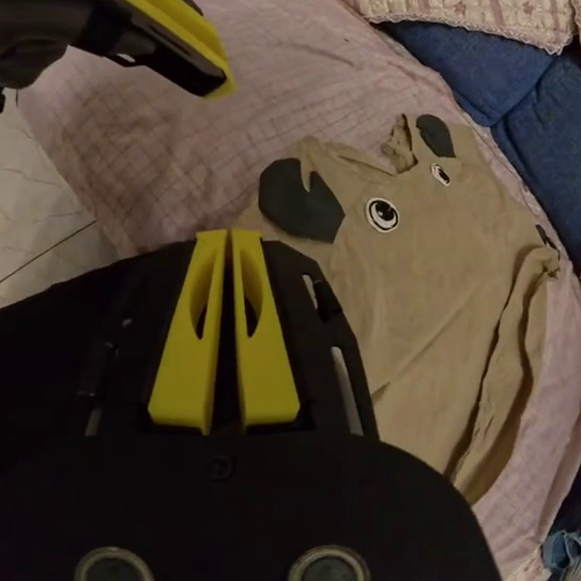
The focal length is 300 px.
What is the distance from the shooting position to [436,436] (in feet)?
0.995

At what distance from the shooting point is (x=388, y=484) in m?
0.051

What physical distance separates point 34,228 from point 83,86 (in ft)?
2.674

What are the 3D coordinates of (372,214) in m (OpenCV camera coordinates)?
(0.090, -0.079, 0.311)

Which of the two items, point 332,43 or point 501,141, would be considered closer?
point 332,43

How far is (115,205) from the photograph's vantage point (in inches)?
10.83

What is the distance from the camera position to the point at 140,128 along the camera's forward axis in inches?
10.11

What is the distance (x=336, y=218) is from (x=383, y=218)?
6.1 cm

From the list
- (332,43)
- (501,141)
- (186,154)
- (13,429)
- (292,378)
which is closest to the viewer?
(292,378)

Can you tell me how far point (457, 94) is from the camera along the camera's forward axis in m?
0.528

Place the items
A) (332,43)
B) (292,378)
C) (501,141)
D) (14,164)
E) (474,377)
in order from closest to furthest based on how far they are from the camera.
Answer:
(292,378) < (474,377) < (332,43) < (501,141) < (14,164)

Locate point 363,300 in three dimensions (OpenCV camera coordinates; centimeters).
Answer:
(7.0, 1.0, 28.9)

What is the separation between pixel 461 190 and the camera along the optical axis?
384 millimetres

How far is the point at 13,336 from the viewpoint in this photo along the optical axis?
149 mm

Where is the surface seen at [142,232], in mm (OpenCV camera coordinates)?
(-149, -56, 273)

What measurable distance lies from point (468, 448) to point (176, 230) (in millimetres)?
415

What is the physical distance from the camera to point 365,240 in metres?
0.299

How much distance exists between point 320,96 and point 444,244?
0.250 meters

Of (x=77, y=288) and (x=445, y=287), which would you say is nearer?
(x=77, y=288)

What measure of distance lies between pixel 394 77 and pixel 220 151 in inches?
15.33

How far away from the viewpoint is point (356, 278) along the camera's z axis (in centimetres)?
28.9

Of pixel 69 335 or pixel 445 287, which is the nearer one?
pixel 69 335

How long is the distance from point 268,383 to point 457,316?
1.078 ft
